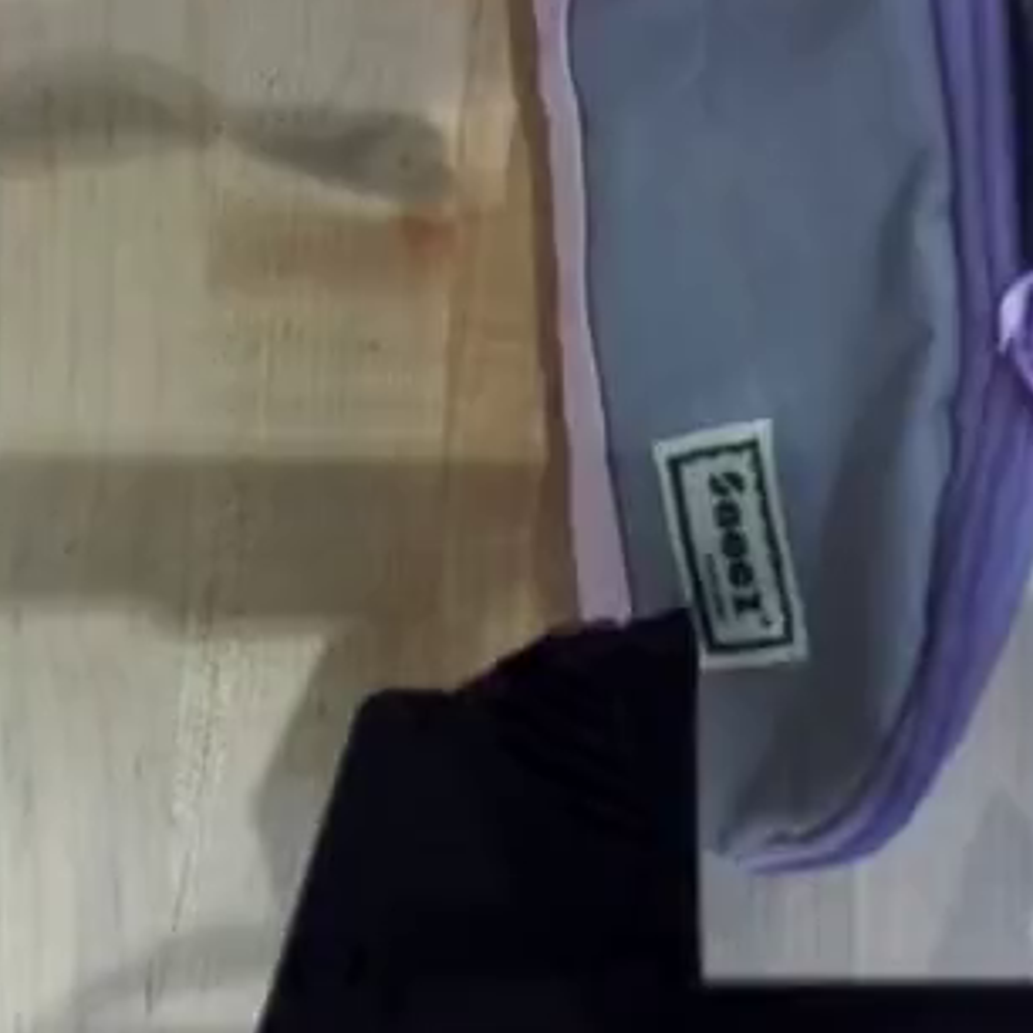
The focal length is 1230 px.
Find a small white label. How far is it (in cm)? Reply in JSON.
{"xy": [724, 518], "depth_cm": 19.2}
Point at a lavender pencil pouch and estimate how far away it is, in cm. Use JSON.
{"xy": [852, 403], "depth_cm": 17.9}
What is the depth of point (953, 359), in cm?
17.3
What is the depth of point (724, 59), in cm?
18.3
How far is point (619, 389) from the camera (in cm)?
20.0
